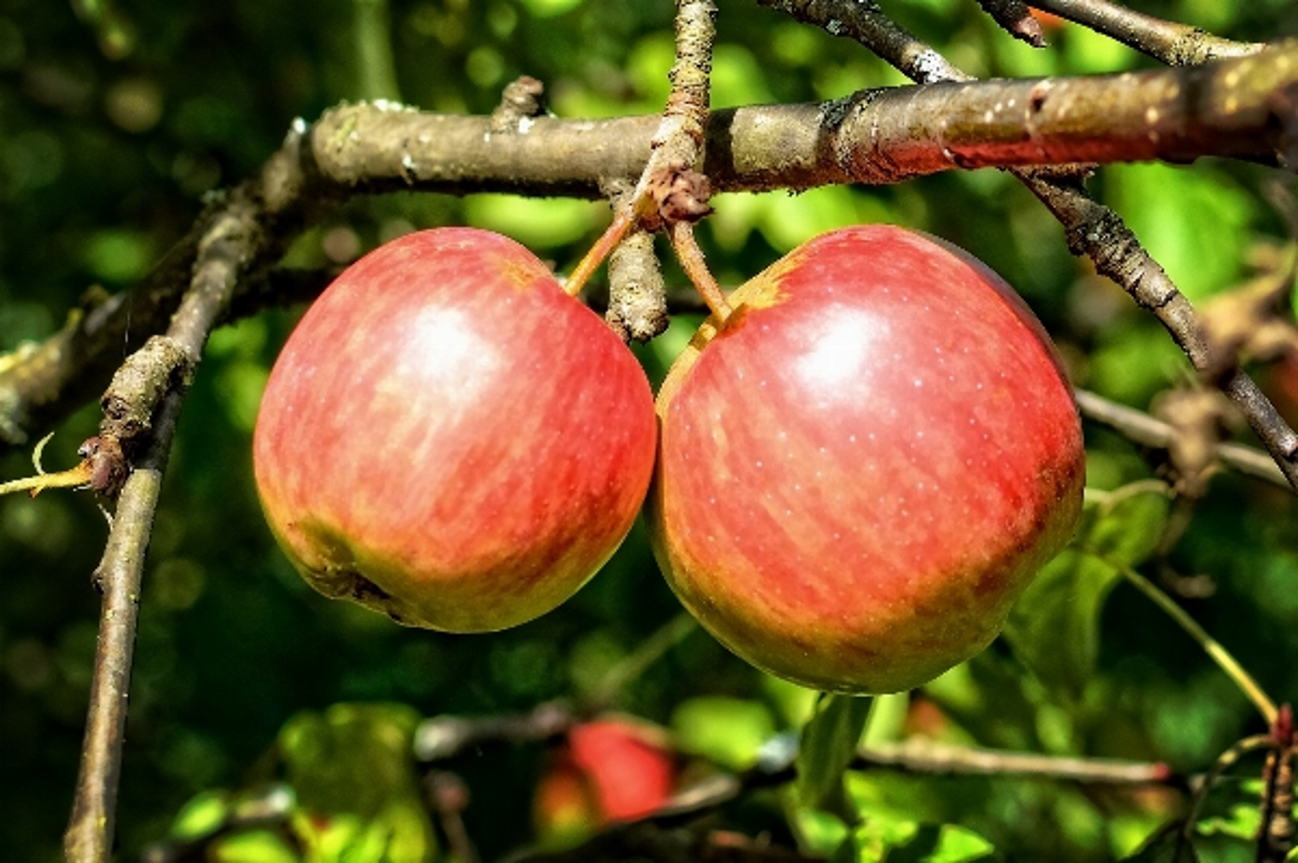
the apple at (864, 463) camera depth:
0.30m.
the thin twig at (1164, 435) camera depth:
0.40m.
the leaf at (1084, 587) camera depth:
0.39m.
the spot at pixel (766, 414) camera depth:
0.30m.
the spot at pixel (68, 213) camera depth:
0.52m.
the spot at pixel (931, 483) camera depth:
0.30m.
